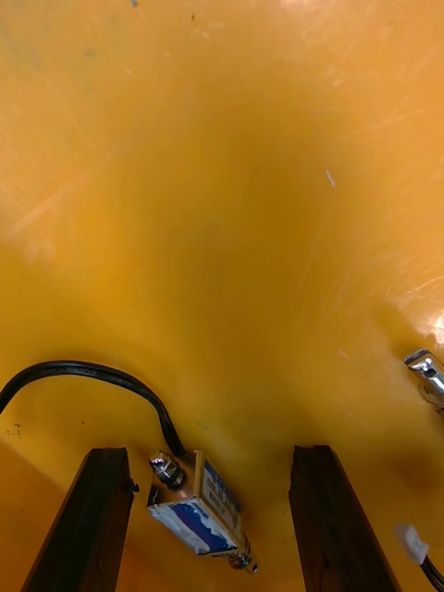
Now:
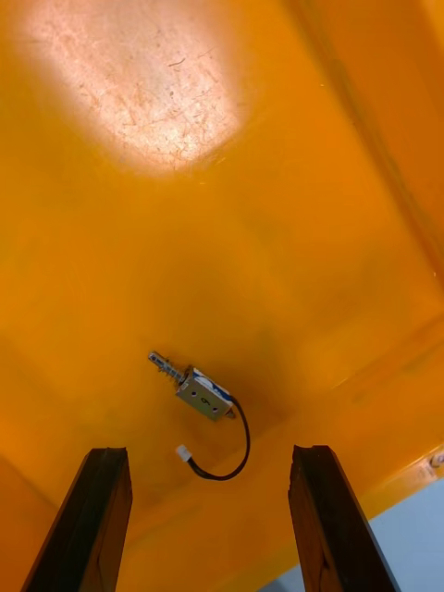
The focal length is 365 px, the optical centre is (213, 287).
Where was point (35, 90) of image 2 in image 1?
out of view
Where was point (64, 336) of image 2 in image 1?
[191, 285]
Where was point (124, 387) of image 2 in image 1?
[307, 404]
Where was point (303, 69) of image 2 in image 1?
out of view
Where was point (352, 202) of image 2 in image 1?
out of view
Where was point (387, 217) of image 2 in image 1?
out of view
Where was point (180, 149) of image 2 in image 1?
out of view
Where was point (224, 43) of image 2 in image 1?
out of view
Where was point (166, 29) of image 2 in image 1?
out of view
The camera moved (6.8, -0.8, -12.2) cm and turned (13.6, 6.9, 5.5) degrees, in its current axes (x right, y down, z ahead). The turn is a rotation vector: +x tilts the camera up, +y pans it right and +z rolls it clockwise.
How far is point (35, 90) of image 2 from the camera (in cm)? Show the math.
In image 1: out of view, so can't triangulate
Depth: about 16.9 cm
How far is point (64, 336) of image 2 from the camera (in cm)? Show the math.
In image 1: (191, 285)
Lens distortion: small
Without the rotation = (191, 285) rotated by (-13.6, -6.9, -5.5) degrees = (149, 378)
Parallax in x = 149 - 64 = 85 px
Pixels from centre = 149 - 213 = -64 px
Depth = (focal length * move right - pixels from centre * move ahead) / parallax = (365 * 6.8 - (-64) * (-12.2)) / 85 = (2482 - 780.8) / 85 = 1701.2 / 85 = 20.0 cm
